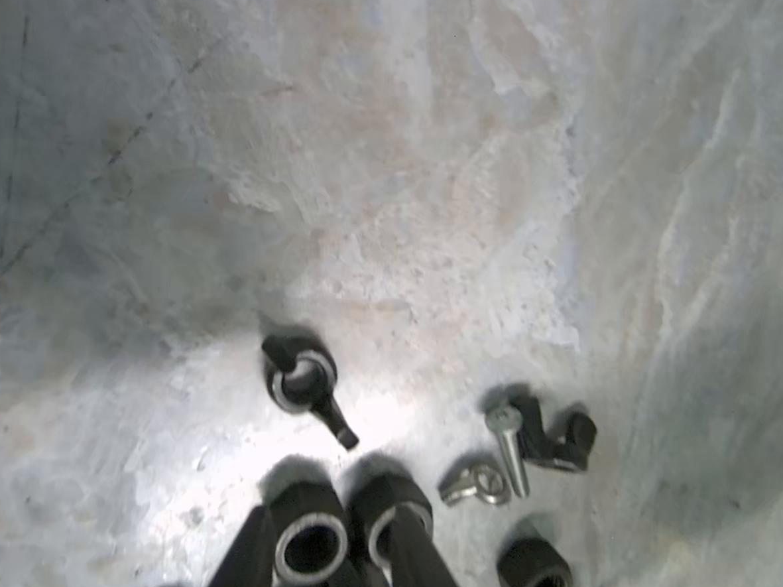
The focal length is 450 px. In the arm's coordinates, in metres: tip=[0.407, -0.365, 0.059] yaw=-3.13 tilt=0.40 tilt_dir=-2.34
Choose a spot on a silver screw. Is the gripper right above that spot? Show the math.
Silver screw: at (502, 416)
Spot straight below the gripper: (297, 420)
Gap right in the image: about 0.072 m
Gap up in the image: about -0.010 m
Image right, in the arm's axes = (cos(yaw), sin(yaw)) = (cos(-3.13), sin(-3.13)) = (-1.000, -0.012)
Image up, in the arm's axes = (-sin(yaw), cos(yaw)) = (0.012, -1.000)
Move = gap right * image right + gap up * image up = 0.072 * (-1.000, -0.012) + (-0.010) * (0.012, -1.000) = (-0.072, 0.009) m
Target = tip + move = (0.407, -0.365) + (-0.072, 0.009) = (0.335, -0.356) m
Length of the move = sqrt((-0.072)^2 + 0.009^2) = 0.073 m
Lined up (within 0.02 m)? 0.073 >= 0.02, so no
